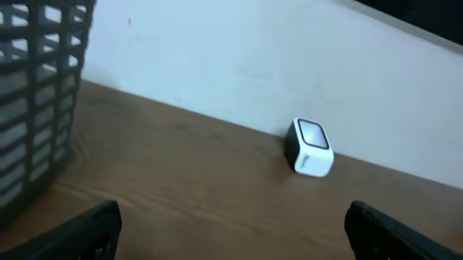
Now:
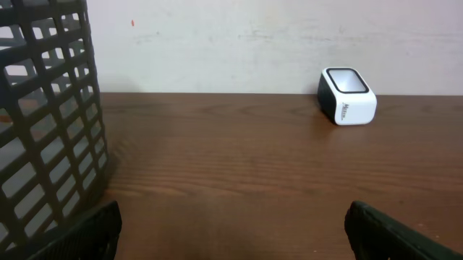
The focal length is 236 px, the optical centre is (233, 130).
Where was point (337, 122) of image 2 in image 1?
[296, 169]
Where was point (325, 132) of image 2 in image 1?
[283, 176]
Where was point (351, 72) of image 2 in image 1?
[317, 128]
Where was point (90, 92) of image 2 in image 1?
[71, 85]
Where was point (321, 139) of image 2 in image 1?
[279, 182]
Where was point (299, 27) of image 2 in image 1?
[283, 74]
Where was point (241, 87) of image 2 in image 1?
[218, 113]
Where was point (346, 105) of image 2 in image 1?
[307, 157]
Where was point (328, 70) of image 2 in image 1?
[299, 120]
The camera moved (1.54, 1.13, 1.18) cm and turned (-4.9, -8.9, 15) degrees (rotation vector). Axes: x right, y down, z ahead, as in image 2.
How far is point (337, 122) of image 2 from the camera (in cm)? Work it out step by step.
Same point in image 1: (296, 169)
Lens distortion: small
Corrected for the turn = (296, 169) rotated by (4.9, 8.9, -15) degrees = (342, 127)
Parallax in x = 342 - 337 = 5 px, too small to triangulate
Depth by eye: about 47.5 cm
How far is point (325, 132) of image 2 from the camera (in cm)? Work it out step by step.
Same point in image 1: (283, 176)
Lens distortion: small
Corrected for the turn = (283, 176) rotated by (4.9, 8.9, -15) degrees = (330, 137)
Parallax in x = 330 - 325 = 5 px, too small to triangulate
Depth by eye: about 46.0 cm
